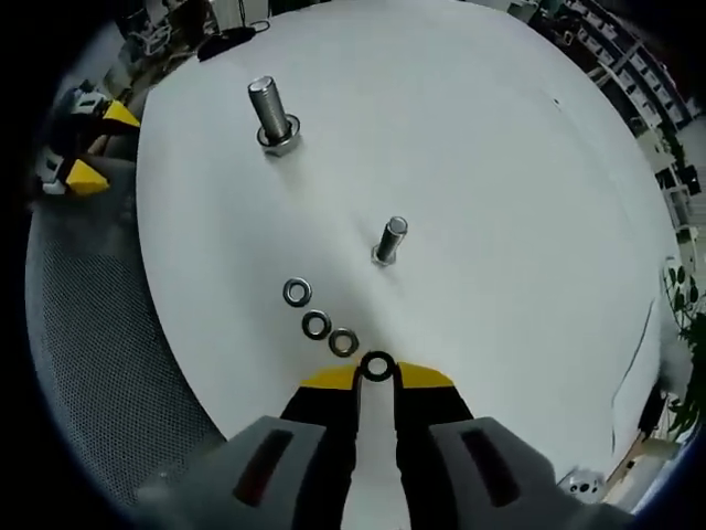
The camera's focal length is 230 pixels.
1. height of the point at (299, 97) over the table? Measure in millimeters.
It's 0 millimeters up.
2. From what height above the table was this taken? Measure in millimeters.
The camera is at 153 millimeters.
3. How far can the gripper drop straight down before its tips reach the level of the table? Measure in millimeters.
The tips are 18 millimeters up.
